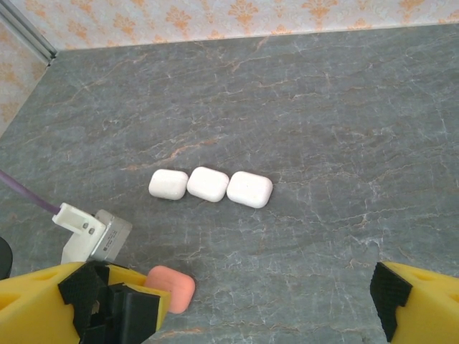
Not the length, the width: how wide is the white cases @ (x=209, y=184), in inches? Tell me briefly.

The real-world width of the white cases @ (x=209, y=184) is close to 2.3 in.

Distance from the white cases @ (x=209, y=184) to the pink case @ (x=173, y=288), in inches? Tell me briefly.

A string stretched from the pink case @ (x=173, y=288) to the white cases @ (x=209, y=184) would measure 5.5 in.

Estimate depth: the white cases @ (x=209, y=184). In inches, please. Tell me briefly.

From the lens, the white cases @ (x=209, y=184) is about 15.5 in away.

